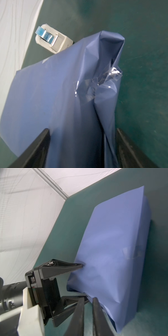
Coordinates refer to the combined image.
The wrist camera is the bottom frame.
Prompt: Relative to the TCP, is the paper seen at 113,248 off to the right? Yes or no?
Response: yes

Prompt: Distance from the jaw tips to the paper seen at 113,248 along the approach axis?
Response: 0.091 meters more.

